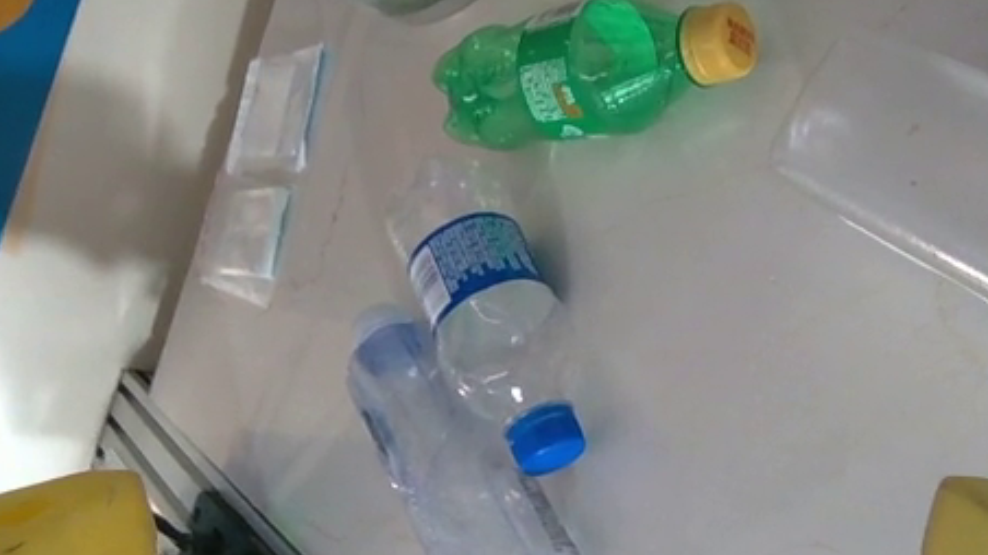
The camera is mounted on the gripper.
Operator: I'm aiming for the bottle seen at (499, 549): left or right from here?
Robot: left
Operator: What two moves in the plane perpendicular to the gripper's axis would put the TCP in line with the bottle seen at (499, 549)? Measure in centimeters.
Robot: 1.4 cm to the left, then 20.2 cm down
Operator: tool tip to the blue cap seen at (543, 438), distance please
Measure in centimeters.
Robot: approximately 25.5 cm
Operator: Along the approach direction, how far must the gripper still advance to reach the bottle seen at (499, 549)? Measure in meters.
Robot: approximately 0.175 m
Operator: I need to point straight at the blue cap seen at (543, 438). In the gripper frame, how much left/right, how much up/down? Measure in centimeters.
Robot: 0.3 cm to the right, then 16.3 cm down
